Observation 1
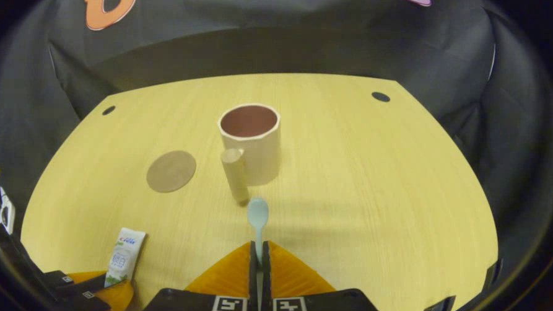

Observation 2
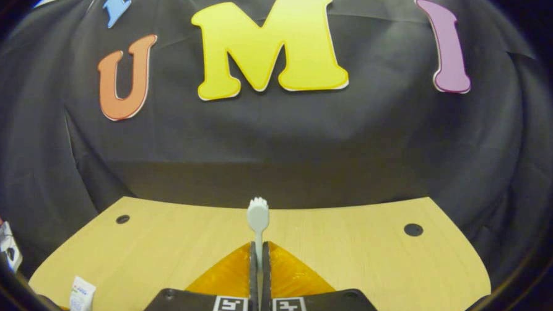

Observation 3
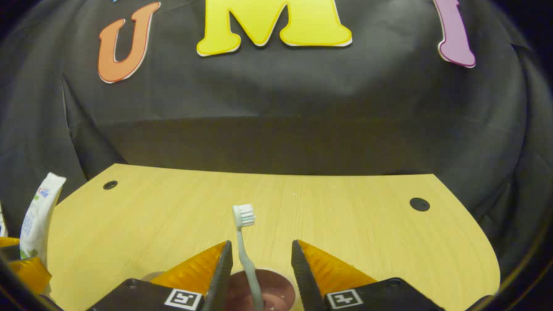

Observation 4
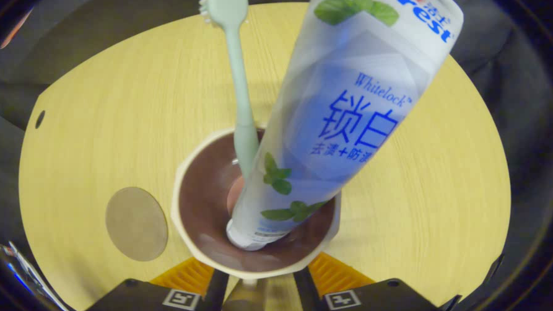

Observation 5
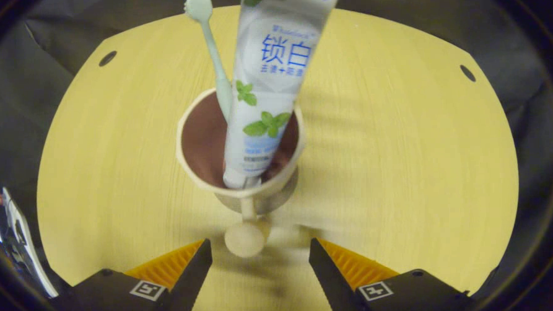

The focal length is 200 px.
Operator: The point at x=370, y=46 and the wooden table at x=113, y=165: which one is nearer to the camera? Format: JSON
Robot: {"result": "wooden table at x=113, y=165"}
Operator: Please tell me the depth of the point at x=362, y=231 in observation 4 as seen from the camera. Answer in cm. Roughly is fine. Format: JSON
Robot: {"result_cm": 18}
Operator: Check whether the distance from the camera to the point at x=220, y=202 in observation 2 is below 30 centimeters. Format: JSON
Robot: {"result": false}
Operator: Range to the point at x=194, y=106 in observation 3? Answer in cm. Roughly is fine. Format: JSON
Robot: {"result_cm": 46}
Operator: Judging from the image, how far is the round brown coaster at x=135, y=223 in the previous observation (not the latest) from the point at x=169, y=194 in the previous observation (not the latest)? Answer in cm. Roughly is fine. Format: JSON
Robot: {"result_cm": 6}
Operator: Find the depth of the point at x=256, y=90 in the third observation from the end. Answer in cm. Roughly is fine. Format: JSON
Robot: {"result_cm": 42}
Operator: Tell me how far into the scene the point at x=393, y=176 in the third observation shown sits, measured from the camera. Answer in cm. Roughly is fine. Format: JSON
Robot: {"result_cm": 45}
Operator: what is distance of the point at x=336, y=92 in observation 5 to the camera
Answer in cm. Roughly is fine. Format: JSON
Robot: {"result_cm": 26}
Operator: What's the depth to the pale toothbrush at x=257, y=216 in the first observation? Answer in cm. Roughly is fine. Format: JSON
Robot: {"result_cm": 16}
